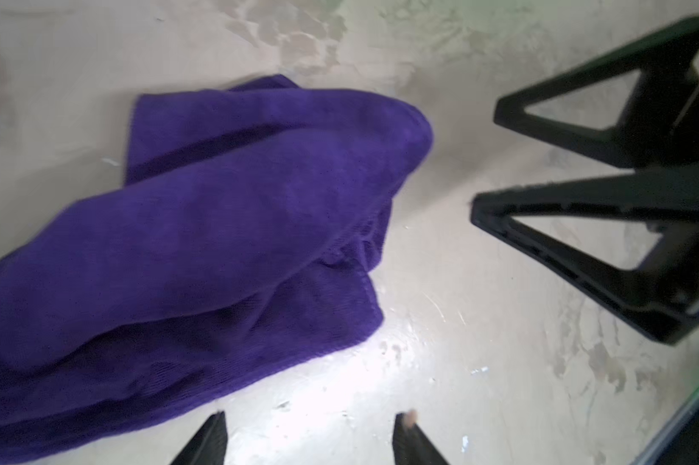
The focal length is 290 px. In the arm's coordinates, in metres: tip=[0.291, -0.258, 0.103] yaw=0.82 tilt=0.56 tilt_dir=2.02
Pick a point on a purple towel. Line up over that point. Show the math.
Purple towel: pixel (183, 256)
Where the gripper would land: (281, 344)
Error right in the picture ~ -0.043 m
Error up in the picture ~ 0.045 m
Picture right, in the arm's axes = (cos(yaw), sin(yaw)) = (cos(0.82), sin(0.82)) = (0.682, 0.731)
Picture up, in the arm's axes = (-sin(yaw), cos(yaw)) = (-0.731, 0.682)
Move = error right * picture right + error up * picture up = -0.043 * (0.682, 0.731) + 0.045 * (-0.731, 0.682) = (-0.062, -0.001) m
Target = tip + move = (0.291, -0.258) + (-0.062, -0.001) = (0.229, -0.259) m
Length of the move = sqrt((-0.062)**2 + (-0.001)**2) = 0.062 m
Lined up already (within 0.02 m)? 0.062 >= 0.02, so no
